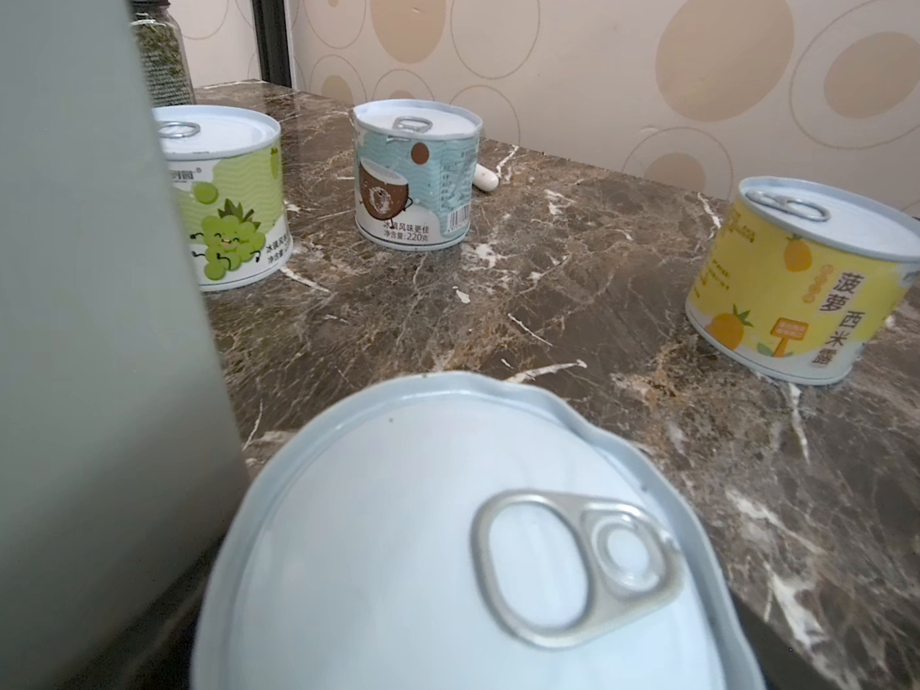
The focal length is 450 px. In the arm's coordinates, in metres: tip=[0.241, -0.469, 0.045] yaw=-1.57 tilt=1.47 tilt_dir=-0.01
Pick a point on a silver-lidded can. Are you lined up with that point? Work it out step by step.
Silver-lidded can: pixel (415, 137)
Spot straight below the gripper: (443, 560)
Error right in the picture: about -0.017 m
Error up in the picture: about 0.183 m
Picture right, in the arm's axes = (cos(yaw), sin(yaw)) = (cos(-1.57), sin(-1.57)) = (0.001, -1.000)
Picture up, in the arm's axes = (-sin(yaw), cos(yaw)) = (1.000, 0.001)
Move = error right * picture right + error up * picture up = -0.017 * (0.001, -1.000) + 0.183 * (1.000, 0.001) = (0.183, 0.017) m
Target = tip + move = (0.241, -0.469) + (0.183, 0.017) = (0.424, -0.452) m
Length of the move = sqrt(0.183^2 + 0.017^2) = 0.184 m
Lined up (within 0.02 m)? 0.184 >= 0.02, so no
